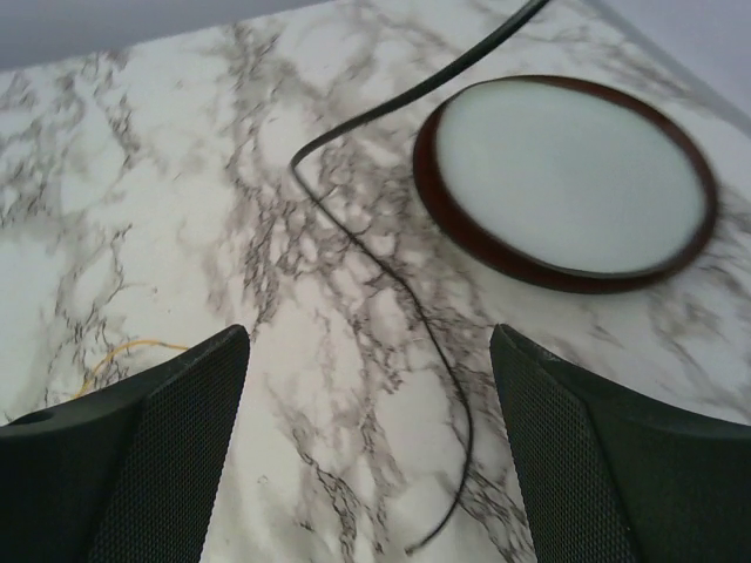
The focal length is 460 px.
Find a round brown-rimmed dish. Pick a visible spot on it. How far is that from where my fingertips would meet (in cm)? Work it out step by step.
Where the fingertips would meet: at (360, 339), depth ≈ 14.9 cm
Round brown-rimmed dish: at (563, 176), depth ≈ 31.7 cm
Ahead = object depth - fingertip depth = 31.7 - 14.9 = 16.8 cm
Right of the fingertips ≈ 13.4 cm
Down from the fingertips ≈ -9.2 cm
Straight-line distance = √(ahead² + right² + down²) = √(16.8² + 13.4² + (-9.2)²) = 23.4 cm
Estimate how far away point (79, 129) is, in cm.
39.0
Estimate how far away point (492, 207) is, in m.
0.303
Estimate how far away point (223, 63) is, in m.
0.437
